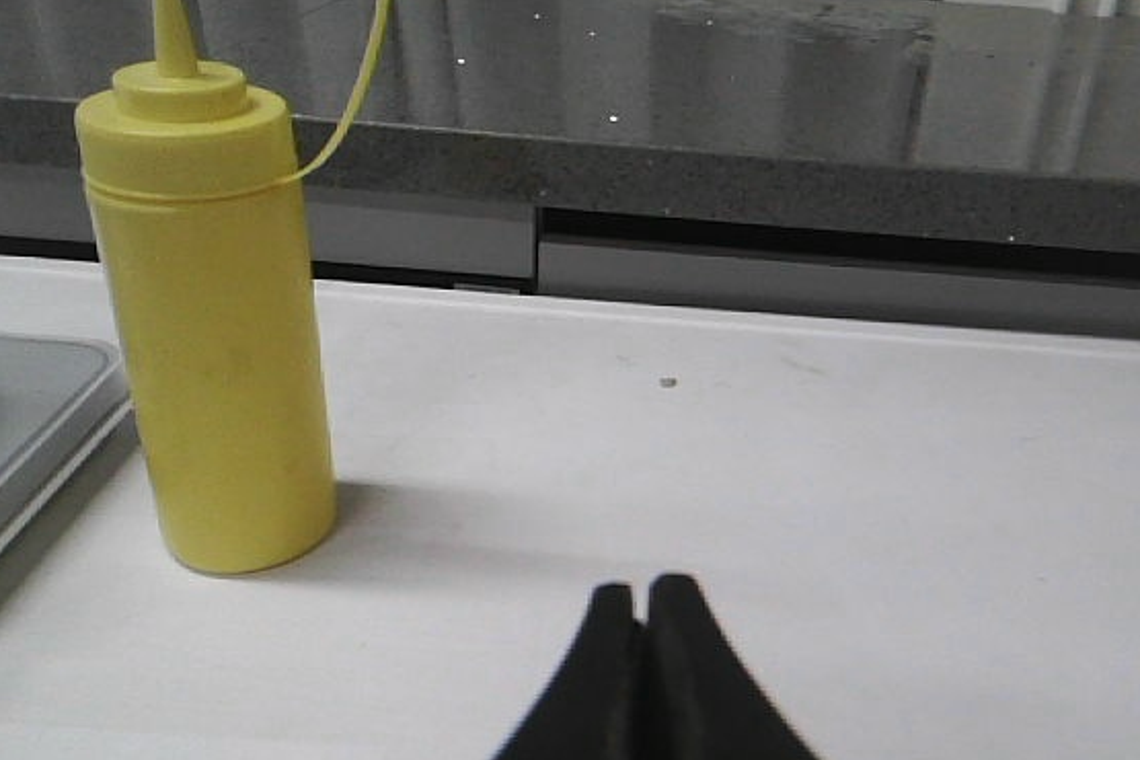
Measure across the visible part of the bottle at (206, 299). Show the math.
Actual size ≈ 17.3 cm
Edges: (179, 560), (232, 66)
Size in pixels = √((232 - 179)² + (560 - 66)²) = 497 px
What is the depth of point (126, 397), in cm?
43.2
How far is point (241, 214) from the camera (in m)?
0.30
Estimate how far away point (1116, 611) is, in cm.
38.1
